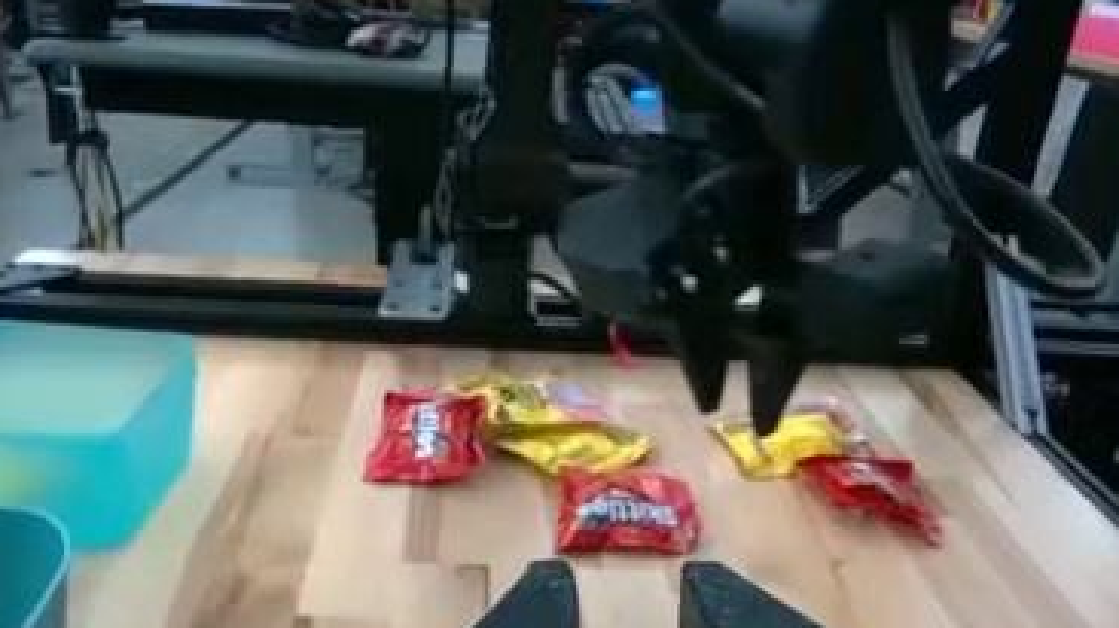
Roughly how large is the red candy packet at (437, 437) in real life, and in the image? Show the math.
True size ≈ 5.9 cm
Opposite edges: (379, 437), (480, 437)
Size in pixels = 480 - 379 = 101 px
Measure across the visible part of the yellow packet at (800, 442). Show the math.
True size ≈ 7.2 cm
Opposite edges: (730, 452), (844, 437)
Size in pixels = √((844 - 730)² + (452 - 437)²) = 115 px
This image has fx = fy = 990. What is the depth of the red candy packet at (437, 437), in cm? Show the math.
Depth = focal length · true size / size in pixels = 990 · 5.9 / 101 = 57.8 cm
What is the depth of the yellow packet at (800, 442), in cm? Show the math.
Depth = focal length · true size / size in pixels = 990 · 7.2 / 115 = 62.0 cm
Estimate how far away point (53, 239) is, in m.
3.584
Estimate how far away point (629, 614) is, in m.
0.462
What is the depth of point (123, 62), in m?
1.005
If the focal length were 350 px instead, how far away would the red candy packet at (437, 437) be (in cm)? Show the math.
Depth = focal length · true size / size in pixels = 350 · 5.9 / 101 = 20.4 cm
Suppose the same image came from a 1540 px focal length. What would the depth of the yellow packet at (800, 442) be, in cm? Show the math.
Depth = focal length · true size / size in pixels = 1540 · 7.2 / 115 = 96.4 cm
